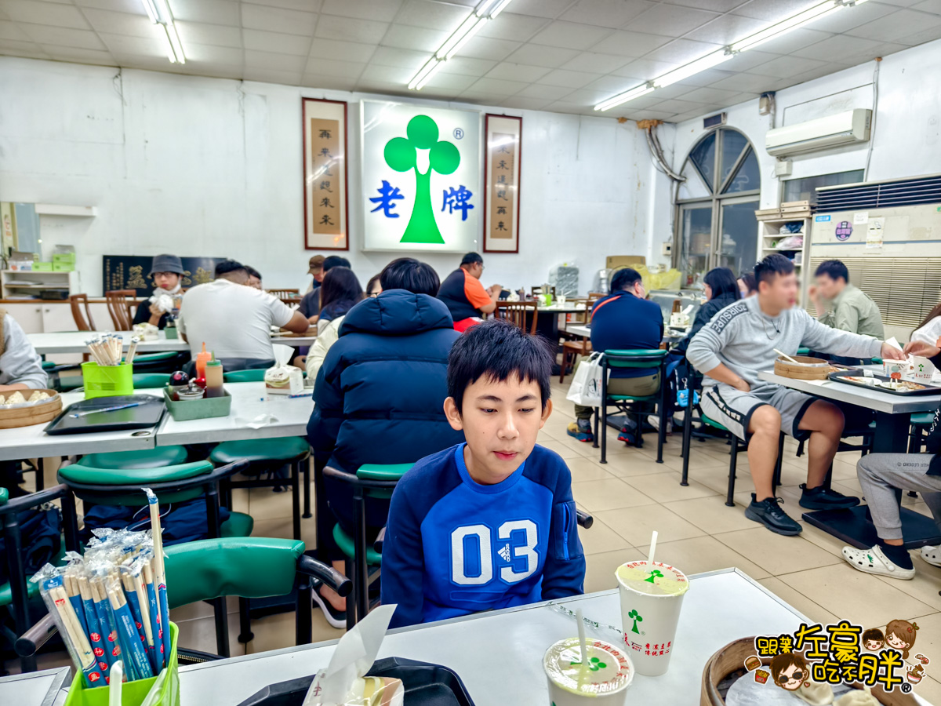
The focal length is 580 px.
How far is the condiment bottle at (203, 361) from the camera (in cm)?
234.0
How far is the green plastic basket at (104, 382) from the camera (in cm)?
232.0
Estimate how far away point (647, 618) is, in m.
0.812
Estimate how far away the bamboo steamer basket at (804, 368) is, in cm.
285.4
